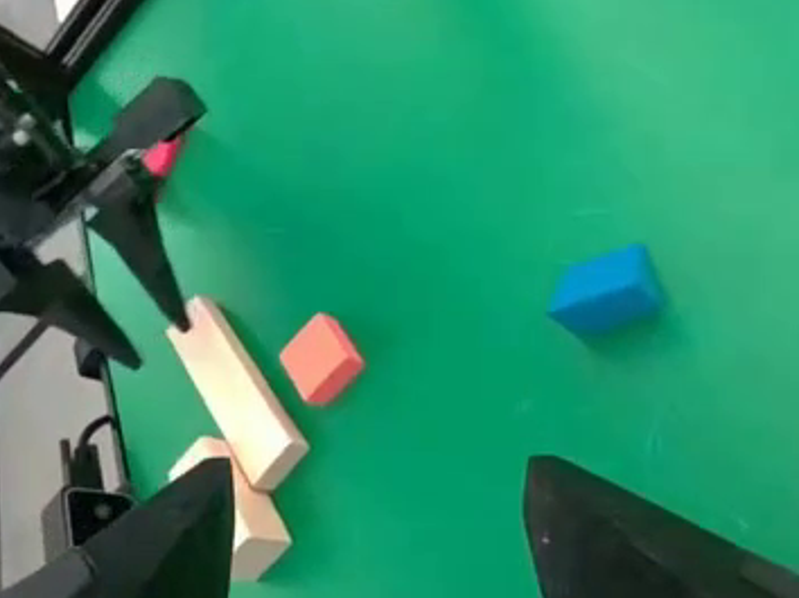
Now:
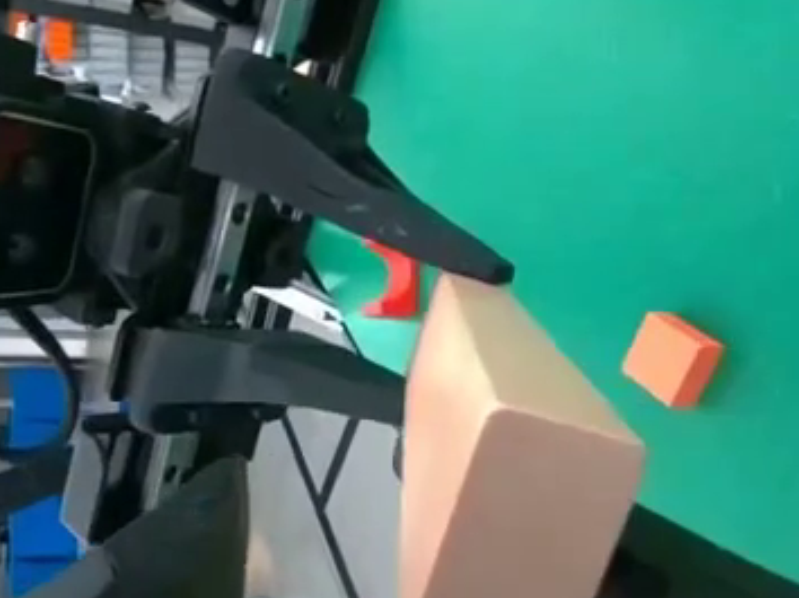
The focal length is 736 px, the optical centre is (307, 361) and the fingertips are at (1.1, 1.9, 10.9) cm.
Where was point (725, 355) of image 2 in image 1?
[363, 369]
